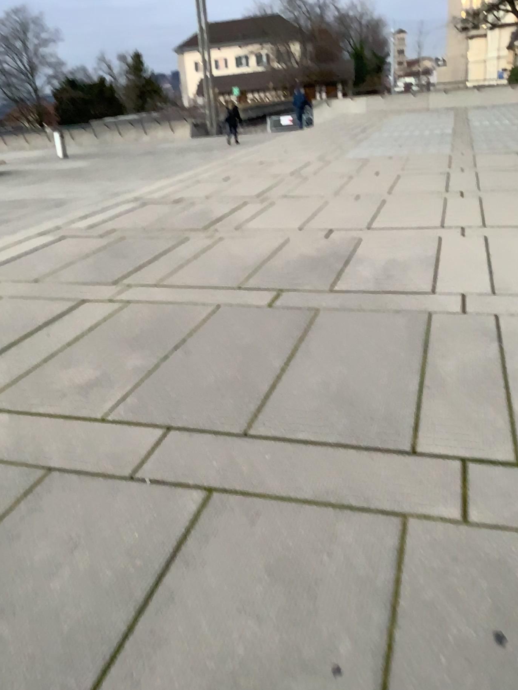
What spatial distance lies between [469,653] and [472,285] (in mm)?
3328

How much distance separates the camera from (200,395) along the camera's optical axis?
3178 mm

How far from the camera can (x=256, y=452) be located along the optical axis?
8.68 ft

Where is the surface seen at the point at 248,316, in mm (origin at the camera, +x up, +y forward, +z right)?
(206, 4269, -76)

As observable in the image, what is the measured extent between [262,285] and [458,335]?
1.75 meters

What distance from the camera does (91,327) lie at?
14.0 ft

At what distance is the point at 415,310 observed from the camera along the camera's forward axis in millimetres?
4139

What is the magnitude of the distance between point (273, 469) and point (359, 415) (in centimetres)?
57

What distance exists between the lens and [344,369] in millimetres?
3350

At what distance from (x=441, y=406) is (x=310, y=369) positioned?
0.78m

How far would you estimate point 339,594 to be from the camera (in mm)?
1864

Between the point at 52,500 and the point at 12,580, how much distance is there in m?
0.43

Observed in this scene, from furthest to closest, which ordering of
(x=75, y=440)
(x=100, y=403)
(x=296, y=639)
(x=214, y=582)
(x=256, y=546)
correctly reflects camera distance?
(x=100, y=403)
(x=75, y=440)
(x=256, y=546)
(x=214, y=582)
(x=296, y=639)

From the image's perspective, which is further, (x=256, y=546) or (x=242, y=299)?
(x=242, y=299)

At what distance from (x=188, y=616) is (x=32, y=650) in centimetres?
46

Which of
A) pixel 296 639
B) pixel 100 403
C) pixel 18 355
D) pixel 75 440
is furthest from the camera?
pixel 18 355

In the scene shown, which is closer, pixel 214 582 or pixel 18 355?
pixel 214 582

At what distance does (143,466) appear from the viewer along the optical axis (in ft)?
8.54

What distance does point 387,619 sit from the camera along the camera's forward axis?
1764mm

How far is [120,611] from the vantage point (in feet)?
6.12

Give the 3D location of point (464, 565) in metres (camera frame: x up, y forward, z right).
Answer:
(-0.71, 1.94, 0.66)

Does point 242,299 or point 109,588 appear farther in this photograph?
point 242,299

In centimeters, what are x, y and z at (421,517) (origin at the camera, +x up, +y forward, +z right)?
(-62, 218, 58)
